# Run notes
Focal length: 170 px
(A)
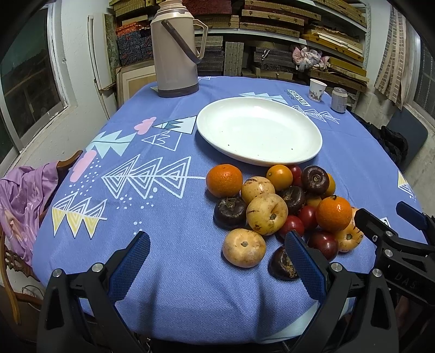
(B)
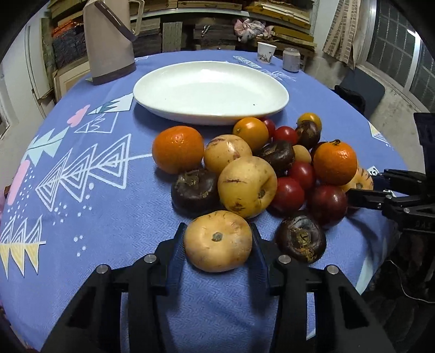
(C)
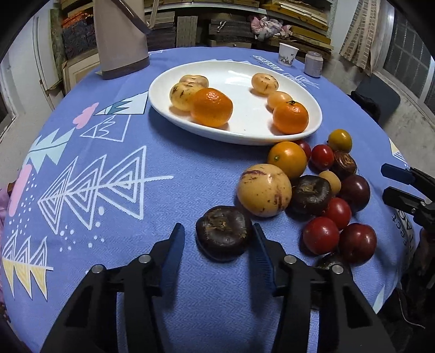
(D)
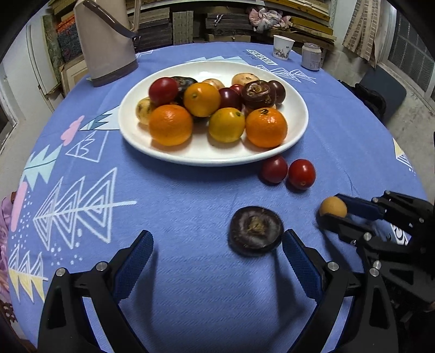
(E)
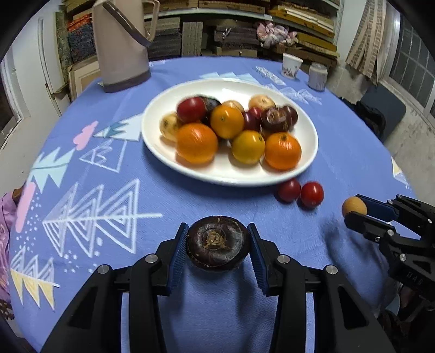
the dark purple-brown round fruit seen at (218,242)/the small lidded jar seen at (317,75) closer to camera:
The dark purple-brown round fruit.
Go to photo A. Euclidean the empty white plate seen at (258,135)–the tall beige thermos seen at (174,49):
0.399 m.
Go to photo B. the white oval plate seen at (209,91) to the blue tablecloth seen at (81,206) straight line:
0.263 m.
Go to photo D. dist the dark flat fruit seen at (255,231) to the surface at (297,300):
0.075 m.
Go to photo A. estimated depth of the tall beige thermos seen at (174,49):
0.383 m.
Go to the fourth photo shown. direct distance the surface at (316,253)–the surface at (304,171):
0.085 m.
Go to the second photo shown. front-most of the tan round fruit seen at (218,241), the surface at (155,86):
The tan round fruit seen at (218,241).
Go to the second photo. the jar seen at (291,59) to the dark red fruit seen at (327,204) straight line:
0.579 m.
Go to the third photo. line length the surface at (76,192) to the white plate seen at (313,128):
0.279 m.
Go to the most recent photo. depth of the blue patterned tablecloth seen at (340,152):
0.244 m.
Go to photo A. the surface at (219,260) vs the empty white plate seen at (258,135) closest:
The surface at (219,260).
